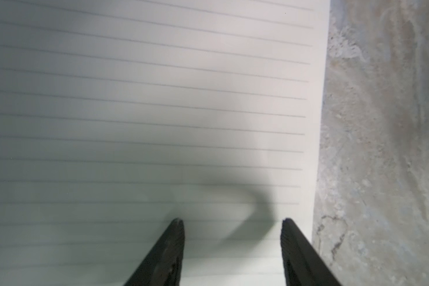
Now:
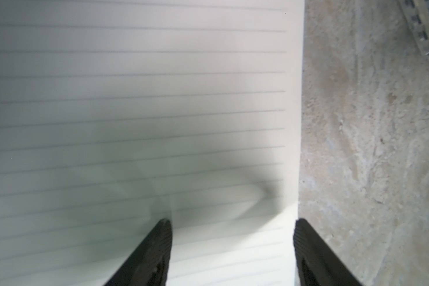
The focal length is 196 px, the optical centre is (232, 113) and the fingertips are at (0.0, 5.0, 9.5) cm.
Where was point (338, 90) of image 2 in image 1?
[405, 135]
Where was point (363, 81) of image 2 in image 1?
[426, 127]
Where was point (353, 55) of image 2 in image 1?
[416, 105]
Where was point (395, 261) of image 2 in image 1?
out of view
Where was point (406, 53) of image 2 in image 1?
out of view
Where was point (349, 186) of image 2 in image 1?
[419, 226]
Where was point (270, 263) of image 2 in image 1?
out of view
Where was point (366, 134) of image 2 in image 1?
out of view
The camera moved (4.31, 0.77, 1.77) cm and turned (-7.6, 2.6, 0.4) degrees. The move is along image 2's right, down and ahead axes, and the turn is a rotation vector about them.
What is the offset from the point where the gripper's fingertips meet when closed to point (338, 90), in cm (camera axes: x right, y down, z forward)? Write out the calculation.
Same point in image 1: (405, 135)
Lens distortion: small
Corrected for the turn = (405, 135) rotated by (7.6, -2.6, -0.4) degrees = (389, 107)
Disparity in x = 389 - 338 = 51 px
Pixels from centre = 389 - 232 = 157 px
Depth = (focal length * move right - pixels from centre * move ahead) / disparity = (196 * 4.31 - 157 * 1.77) / 51 = (844.76 - 277.89) / 51 = 566.87 / 51 = 11.1 cm
Right of the camera = (x - centre x) * depth / focal length = (338 - 232) * 11.1 / 196 = 6.0 cm
Down from the camera = (y - centre y) * depth / focal length = (90 - 113) * 11.1 / 196 = -1.3 cm
From the fingertips = (right, down, depth) - fingertips = (6.0, -1.3, 11.1) - (0.0, 5.0, 9.5) = (6.0, -6.3, 1.6) cm
Would closing now pinch that exact spot? no
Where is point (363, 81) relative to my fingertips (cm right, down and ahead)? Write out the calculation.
Same point in image 1: (426, 127)
Lens distortion: small
Corrected for the turn = (426, 127) rotated by (7.6, -2.6, -0.4) degrees = (409, 100)
Disparity in x = 409 - 363 = 46 px
Pixels from centre = 409 - 232 = 177 px
Depth = (focal length * move right - pixels from centre * move ahead) / disparity = (196 * 4.31 - 177 * 1.77) / 46 = (844.76 - 313.29) / 46 = 531.47 / 46 = 11.6 cm
Right of the camera = (x - centre x) * depth / focal length = (363 - 232) * 11.6 / 196 = 7.8 cm
Down from the camera = (y - centre y) * depth / focal length = (81 - 113) * 11.6 / 196 = -1.9 cm
From the fingertips = (right, down, depth) - fingertips = (7.8, -1.9, 11.6) - (0.0, 5.0, 9.5) = (7.8, -6.9, 2.1) cm
Would closing now pinch that exact spot? no
